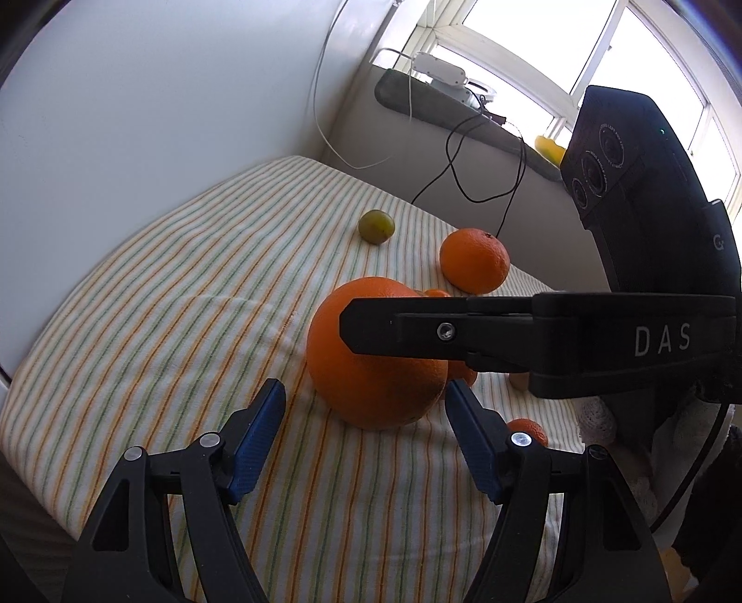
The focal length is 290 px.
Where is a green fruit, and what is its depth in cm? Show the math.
Location: (374, 225)
Opposite edges: (363, 239), (388, 214)
Size in the image = √((388 - 363)² + (239 - 214)²) = 35 px
Physical size ≈ 3.3 cm
Distance = focal length × physical size / size in the image = 290 × 3.3 / 35 = 27.3 cm
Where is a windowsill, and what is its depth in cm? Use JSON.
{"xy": [434, 107], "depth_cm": 43.1}
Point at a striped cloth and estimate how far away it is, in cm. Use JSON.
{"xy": [202, 306], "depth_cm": 14.1}
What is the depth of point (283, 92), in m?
0.25
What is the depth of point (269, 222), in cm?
22.5
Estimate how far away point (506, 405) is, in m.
0.18
